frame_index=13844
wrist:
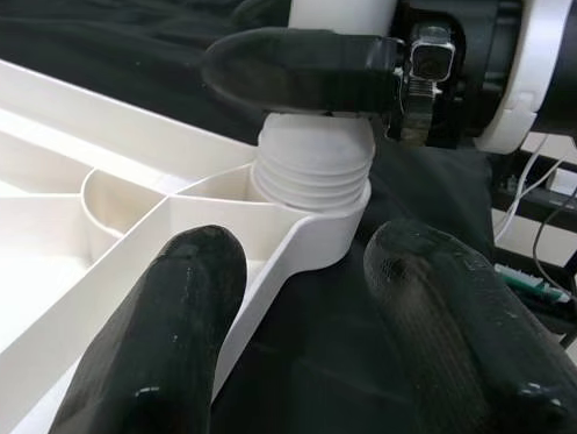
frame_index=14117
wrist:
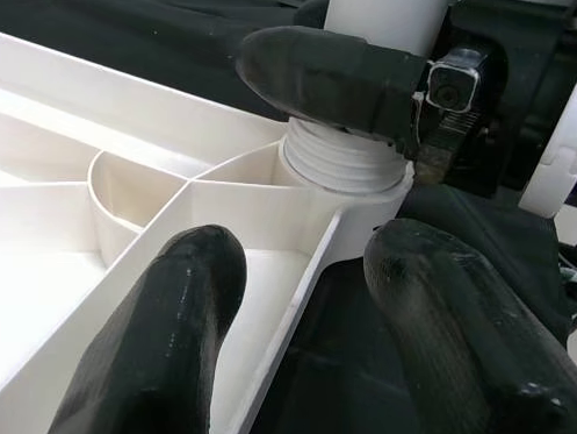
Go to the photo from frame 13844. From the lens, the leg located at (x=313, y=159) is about 18.4 centimeters away.
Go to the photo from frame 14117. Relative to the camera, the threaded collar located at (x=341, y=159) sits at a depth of 18.3 centimeters.
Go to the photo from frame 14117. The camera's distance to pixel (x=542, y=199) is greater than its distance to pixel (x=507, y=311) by 6.4 centimeters.
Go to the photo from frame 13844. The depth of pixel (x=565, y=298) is 84.0 centimeters.
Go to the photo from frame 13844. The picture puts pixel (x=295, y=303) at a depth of 20.6 centimeters.
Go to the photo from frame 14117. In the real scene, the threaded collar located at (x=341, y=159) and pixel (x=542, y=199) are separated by 7.3 centimeters, point to point.
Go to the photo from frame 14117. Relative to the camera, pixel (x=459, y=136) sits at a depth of 13.2 centimeters.
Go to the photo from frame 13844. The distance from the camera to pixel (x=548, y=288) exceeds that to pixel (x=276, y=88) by 71.4 centimeters.
